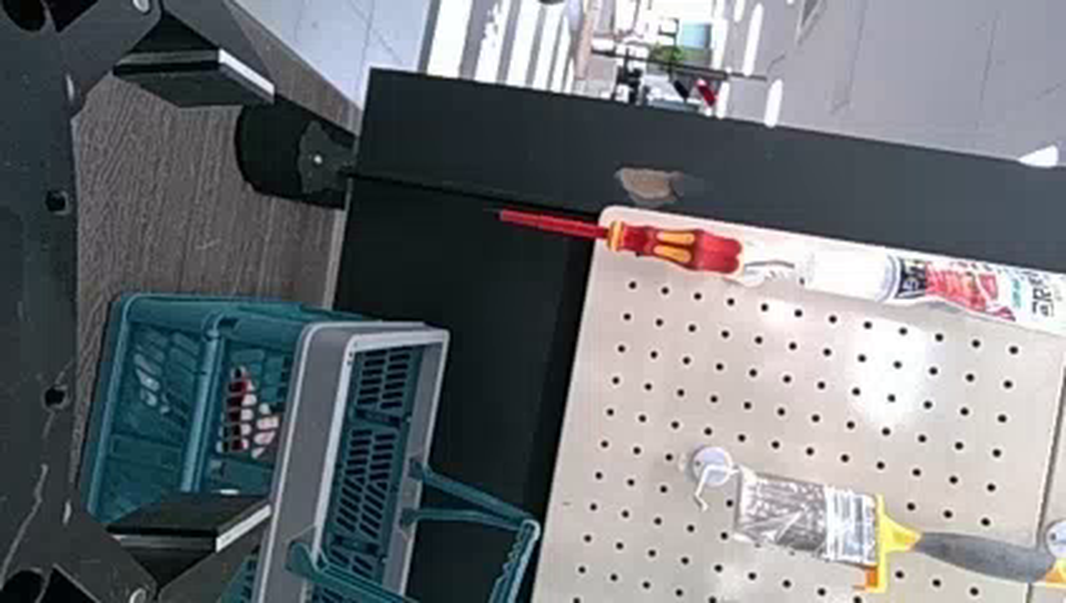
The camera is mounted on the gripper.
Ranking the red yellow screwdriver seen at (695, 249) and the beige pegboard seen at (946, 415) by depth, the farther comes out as the beige pegboard.
